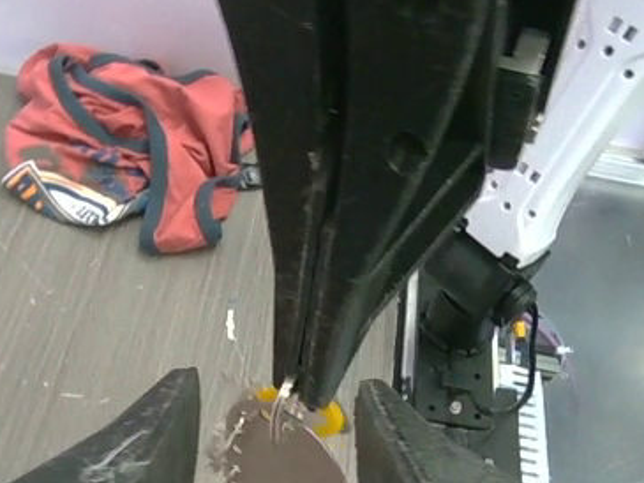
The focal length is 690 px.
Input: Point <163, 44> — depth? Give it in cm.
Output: 81.5cm
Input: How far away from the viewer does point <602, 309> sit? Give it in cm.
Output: 69.6cm
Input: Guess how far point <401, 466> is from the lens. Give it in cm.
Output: 9.0cm
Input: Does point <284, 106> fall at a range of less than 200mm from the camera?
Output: yes
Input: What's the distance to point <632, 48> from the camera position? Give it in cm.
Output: 42.0cm
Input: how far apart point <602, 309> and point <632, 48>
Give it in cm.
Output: 34.3cm
